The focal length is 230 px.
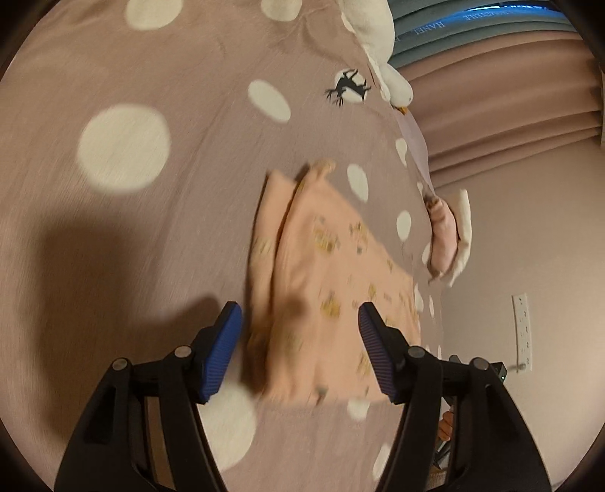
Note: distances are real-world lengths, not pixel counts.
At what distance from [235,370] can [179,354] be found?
0.067 metres

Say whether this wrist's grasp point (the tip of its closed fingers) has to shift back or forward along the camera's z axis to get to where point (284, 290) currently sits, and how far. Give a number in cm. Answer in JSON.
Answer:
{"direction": "forward", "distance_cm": 3.6}

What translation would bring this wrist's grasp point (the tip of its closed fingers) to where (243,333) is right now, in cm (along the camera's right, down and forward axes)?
(-3.9, 2.2, 1.3)

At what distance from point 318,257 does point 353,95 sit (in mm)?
292

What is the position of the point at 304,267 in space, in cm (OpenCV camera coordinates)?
(0.2, 1.6, 19.5)

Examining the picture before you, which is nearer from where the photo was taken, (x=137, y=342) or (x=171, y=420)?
(x=171, y=420)

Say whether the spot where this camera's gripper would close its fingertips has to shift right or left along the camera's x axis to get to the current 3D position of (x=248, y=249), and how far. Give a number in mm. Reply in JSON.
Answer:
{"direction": "left", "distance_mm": 39}

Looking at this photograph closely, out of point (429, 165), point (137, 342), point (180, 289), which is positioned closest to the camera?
point (137, 342)

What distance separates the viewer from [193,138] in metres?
0.146

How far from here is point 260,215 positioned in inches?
7.07

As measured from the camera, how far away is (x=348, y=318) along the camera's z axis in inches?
8.80

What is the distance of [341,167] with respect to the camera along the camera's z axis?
331mm

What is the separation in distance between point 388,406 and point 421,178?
61.8 centimetres

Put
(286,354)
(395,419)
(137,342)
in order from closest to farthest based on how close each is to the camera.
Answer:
1. (137,342)
2. (286,354)
3. (395,419)

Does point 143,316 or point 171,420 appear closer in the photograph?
point 171,420

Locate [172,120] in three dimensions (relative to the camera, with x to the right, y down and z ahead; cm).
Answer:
(-9.6, -9.4, 13.2)

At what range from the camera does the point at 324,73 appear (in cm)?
28.9

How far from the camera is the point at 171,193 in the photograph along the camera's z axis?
127mm

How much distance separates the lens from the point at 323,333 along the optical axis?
0.607ft

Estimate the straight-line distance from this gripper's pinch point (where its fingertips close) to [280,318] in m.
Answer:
0.031

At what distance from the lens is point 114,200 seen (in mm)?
95

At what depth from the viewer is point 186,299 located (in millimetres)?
120

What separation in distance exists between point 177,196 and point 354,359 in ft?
0.681

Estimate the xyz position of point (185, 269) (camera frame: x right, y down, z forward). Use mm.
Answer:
(-69, 12, 125)

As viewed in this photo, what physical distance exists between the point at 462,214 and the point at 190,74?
69.0 cm

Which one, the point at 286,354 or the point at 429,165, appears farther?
the point at 429,165
